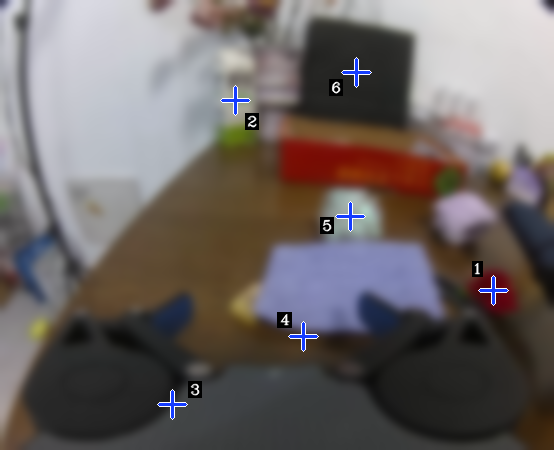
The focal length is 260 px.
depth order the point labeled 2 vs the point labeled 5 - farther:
The point labeled 2
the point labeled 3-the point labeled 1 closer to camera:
The point labeled 3
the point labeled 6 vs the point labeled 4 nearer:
The point labeled 4
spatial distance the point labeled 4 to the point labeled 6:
56.1 cm
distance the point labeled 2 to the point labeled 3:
56.5 cm
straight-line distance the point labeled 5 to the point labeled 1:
15.2 cm
